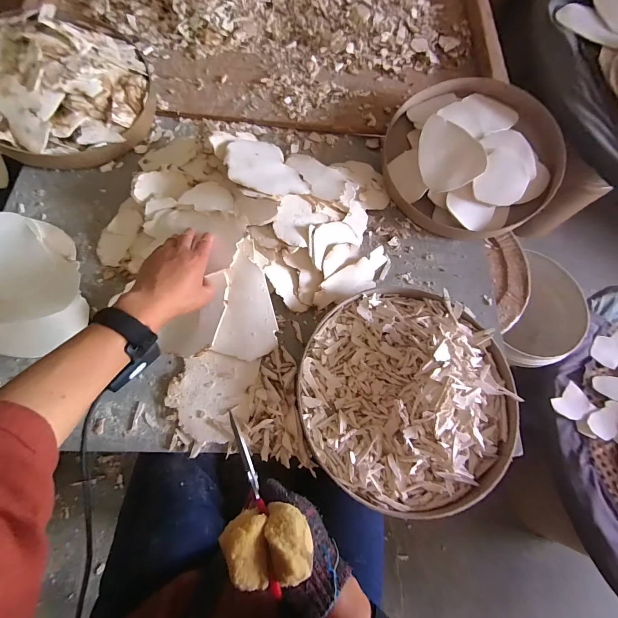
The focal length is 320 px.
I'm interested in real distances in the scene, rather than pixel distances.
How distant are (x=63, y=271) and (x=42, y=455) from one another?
0.300 metres

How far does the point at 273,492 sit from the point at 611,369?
0.842 meters

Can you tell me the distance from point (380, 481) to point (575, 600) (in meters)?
0.902

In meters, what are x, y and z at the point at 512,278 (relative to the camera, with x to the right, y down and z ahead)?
(0.364, -0.054, 0.568)

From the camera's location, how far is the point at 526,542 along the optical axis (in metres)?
0.870

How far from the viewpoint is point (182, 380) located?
0.449 metres

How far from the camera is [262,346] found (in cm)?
45.9

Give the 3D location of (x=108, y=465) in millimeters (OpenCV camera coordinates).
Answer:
(-576, 448, 912)

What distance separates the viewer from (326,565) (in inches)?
12.51

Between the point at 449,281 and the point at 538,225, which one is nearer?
the point at 449,281

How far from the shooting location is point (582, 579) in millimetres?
840

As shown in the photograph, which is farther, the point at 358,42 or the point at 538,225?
the point at 538,225

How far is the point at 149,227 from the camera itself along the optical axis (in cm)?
50.1

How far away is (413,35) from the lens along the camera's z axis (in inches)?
27.32

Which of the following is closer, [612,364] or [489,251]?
[489,251]

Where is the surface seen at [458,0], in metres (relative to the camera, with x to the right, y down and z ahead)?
(0.355, -0.734, 0.757)

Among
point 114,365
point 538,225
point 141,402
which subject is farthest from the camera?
point 538,225

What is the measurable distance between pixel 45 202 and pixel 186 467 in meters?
0.493

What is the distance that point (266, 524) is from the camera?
0.304 metres

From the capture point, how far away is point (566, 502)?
0.672 m

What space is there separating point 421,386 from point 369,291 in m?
0.163

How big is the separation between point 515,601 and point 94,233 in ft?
4.249

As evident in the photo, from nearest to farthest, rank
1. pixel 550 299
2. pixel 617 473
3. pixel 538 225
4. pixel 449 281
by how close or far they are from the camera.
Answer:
pixel 449 281
pixel 617 473
pixel 550 299
pixel 538 225
